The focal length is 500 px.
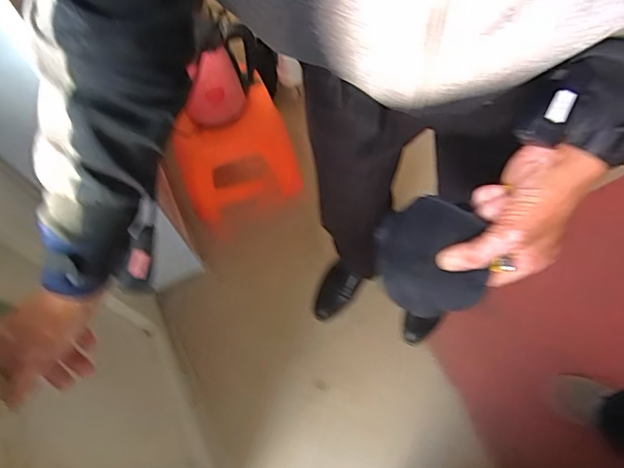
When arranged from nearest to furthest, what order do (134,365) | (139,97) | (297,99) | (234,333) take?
(139,97), (134,365), (234,333), (297,99)

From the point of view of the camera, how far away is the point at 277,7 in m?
0.29

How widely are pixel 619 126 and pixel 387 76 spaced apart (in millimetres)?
187

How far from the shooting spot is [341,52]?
1.081ft

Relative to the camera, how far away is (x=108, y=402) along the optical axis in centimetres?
109.8

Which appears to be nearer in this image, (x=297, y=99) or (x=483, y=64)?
(x=483, y=64)

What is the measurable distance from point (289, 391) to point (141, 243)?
88.8 centimetres

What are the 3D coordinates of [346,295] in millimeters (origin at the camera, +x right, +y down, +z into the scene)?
(95, 165, 1355)

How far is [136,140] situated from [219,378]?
1064mm

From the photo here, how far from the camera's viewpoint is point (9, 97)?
83.4 cm

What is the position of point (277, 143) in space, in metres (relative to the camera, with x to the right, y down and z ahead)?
(-0.096, -0.255, 1.397)

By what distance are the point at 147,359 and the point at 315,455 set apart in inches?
18.13

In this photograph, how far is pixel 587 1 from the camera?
259 mm

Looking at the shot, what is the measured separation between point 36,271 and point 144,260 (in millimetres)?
238

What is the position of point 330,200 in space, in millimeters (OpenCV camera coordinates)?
(36, -66, 978)

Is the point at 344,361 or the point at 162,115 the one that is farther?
the point at 344,361

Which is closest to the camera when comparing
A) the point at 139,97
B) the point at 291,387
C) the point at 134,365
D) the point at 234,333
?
the point at 139,97

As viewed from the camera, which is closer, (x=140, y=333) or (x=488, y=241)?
(x=488, y=241)

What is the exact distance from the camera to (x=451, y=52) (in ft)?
0.98

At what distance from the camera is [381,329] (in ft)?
4.37

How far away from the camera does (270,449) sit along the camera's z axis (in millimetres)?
1252

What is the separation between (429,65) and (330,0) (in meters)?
0.08

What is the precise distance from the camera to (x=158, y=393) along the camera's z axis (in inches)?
48.24
